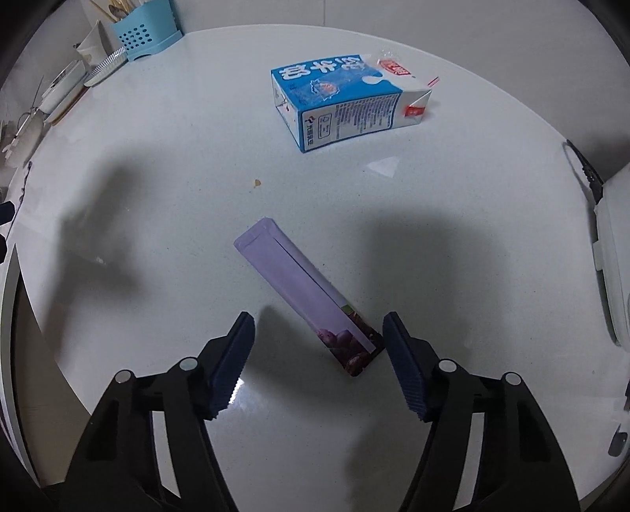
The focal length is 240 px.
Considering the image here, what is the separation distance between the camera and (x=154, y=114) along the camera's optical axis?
0.629ft

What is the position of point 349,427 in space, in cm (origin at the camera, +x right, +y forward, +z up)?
(1.7, 11.5, -9.6)

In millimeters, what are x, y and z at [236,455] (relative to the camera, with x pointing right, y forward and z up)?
(-53, 109, -123)

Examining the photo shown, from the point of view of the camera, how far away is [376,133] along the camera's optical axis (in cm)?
17.0

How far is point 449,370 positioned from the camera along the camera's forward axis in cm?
6.7

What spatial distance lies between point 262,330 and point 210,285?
4.3 centimetres

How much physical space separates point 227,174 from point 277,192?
4.4 cm

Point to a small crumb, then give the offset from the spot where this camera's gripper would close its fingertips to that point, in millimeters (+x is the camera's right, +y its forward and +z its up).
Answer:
[256, 183], offset (-45, 29, 89)

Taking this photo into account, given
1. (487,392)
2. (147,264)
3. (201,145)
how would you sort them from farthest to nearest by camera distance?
(201,145)
(147,264)
(487,392)

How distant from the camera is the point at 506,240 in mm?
144

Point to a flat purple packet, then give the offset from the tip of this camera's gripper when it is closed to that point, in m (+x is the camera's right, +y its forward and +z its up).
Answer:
(303,290), offset (-0.010, 0.007, 0.019)

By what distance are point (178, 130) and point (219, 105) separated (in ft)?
0.150

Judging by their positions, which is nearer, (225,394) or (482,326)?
(225,394)

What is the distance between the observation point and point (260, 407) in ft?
0.390

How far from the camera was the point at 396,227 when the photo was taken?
14.8 cm

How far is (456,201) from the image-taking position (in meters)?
0.153

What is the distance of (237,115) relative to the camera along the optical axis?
0.179 meters

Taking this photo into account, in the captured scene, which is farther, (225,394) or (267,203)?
(267,203)

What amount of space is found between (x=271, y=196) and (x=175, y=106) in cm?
18.1
